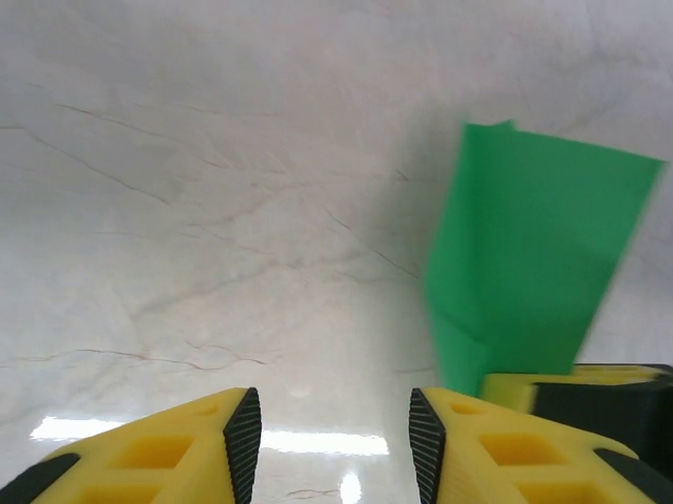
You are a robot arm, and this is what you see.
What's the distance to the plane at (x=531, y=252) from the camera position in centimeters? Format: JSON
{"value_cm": 18.0}

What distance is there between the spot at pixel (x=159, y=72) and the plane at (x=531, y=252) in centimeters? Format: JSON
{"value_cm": 17.9}

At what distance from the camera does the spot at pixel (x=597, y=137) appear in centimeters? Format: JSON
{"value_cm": 25.0}

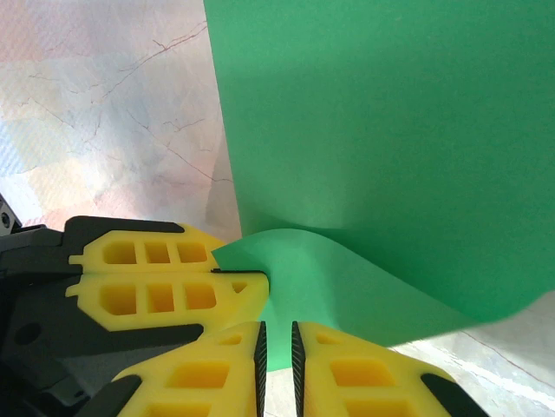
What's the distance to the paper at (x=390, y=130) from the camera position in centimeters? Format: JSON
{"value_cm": 8.2}

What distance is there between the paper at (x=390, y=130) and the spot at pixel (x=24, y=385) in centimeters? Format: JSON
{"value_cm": 11.7}

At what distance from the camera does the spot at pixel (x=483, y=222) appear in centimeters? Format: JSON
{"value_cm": 7.6}

